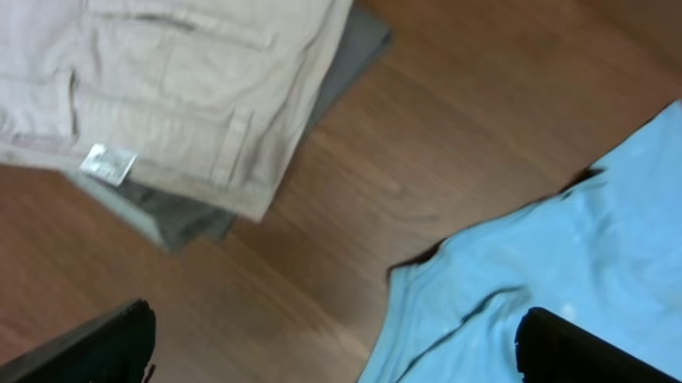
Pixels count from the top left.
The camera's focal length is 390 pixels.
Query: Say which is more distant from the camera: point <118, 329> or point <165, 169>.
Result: Point <165, 169> is the farther one.
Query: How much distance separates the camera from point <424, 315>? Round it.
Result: That's 31 cm.
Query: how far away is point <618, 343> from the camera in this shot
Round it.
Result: I'd estimate 32 cm.
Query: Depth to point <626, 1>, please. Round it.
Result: Its depth is about 36 cm.
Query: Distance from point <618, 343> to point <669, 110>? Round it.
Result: Just about 21 cm.
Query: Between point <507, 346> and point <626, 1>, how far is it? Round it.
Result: Best guess: 34 cm.
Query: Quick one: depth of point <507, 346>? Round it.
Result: 31 cm, roughly.
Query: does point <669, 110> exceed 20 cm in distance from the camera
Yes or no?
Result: yes
